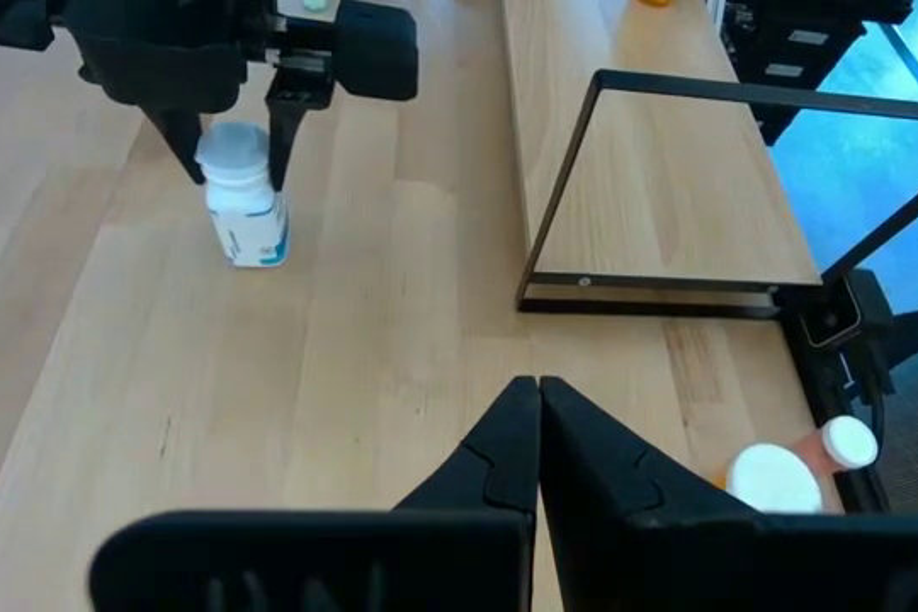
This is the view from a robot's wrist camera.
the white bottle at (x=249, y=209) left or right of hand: left
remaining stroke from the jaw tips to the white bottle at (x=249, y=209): 9 in
